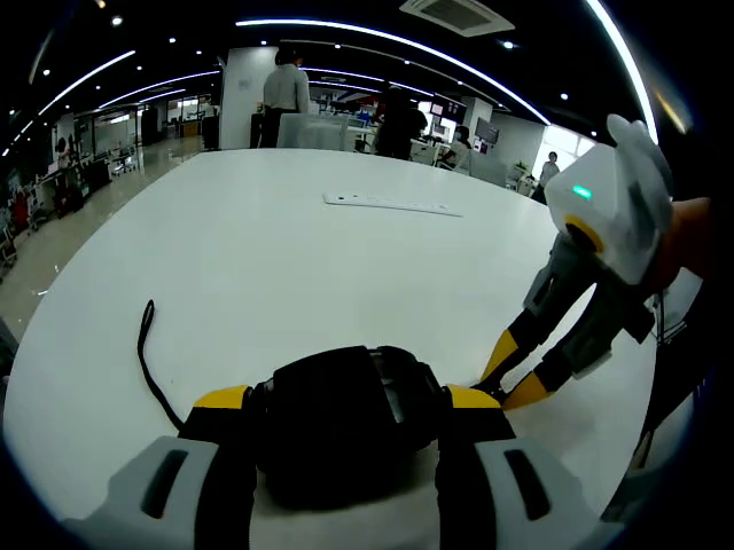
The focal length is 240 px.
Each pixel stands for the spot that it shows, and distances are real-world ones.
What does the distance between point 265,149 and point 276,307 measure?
32.70 inches

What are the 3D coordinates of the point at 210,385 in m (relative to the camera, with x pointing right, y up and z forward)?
(-0.098, -0.071, 0.130)

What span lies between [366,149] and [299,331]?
344.5cm

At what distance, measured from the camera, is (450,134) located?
314.0cm

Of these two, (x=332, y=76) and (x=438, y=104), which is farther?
(x=332, y=76)

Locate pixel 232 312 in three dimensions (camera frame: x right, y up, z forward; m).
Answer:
(-0.105, -0.027, 0.184)

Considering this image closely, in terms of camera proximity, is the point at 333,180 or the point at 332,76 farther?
the point at 332,76

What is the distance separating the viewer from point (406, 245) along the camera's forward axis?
32.2 centimetres

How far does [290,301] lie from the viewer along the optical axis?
0.206 metres

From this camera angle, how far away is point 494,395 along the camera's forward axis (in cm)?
14.3

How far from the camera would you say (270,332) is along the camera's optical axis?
177 millimetres

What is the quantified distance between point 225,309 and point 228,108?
18.271 ft

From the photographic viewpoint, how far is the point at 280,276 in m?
0.231

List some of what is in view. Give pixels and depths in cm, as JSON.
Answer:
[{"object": "black tape measure case", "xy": [344, 424], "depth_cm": 6.3}]

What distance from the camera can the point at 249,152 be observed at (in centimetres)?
71.5

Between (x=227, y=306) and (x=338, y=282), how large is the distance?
0.109 meters

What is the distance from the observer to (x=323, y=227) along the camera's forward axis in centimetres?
32.6

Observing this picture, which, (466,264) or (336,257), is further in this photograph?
(466,264)
